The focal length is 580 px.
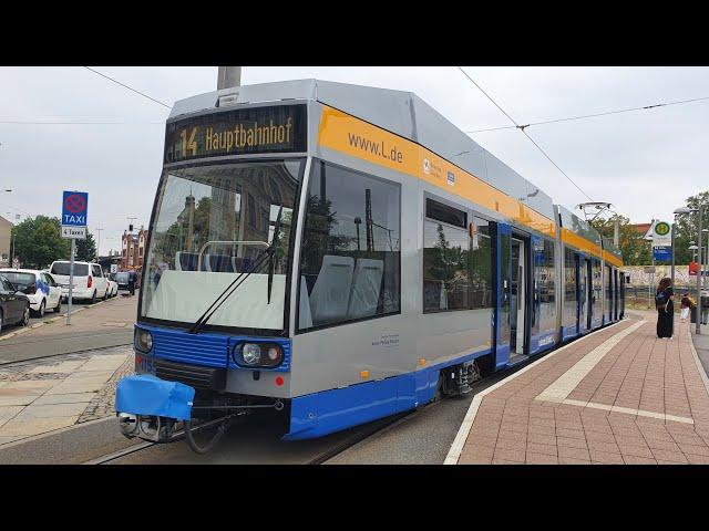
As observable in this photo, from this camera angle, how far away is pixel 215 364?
4.45 metres

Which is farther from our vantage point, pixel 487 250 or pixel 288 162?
pixel 487 250

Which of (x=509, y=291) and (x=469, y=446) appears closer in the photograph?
(x=469, y=446)

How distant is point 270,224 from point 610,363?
24.3 feet

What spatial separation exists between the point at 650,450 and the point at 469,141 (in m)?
4.19

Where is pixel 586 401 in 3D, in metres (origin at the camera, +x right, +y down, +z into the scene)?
(2.60, 1.52, 6.56)

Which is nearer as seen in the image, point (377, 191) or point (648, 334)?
point (377, 191)

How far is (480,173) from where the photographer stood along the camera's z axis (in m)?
7.72

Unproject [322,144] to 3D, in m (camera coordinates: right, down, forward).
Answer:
(-0.26, -0.98, 4.74)

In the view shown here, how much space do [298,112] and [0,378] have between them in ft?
21.9

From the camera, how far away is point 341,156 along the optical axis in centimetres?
491

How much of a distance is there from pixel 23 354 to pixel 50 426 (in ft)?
17.9

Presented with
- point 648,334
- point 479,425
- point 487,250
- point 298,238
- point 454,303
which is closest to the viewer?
point 298,238

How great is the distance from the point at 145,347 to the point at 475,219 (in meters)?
4.25

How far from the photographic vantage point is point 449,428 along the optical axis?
5.77 meters

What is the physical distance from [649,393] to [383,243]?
4.37m

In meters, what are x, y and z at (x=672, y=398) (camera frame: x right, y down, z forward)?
(3.84, 1.61, 7.05)

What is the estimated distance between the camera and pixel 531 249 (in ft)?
32.2

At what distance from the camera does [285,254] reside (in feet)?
14.7

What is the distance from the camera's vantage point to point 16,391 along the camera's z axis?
7.71 meters

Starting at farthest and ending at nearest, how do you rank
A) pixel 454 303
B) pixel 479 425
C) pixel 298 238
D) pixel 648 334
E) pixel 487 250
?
pixel 648 334 > pixel 487 250 > pixel 454 303 > pixel 479 425 > pixel 298 238

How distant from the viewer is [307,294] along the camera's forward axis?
4508 mm

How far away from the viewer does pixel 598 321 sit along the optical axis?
18234mm
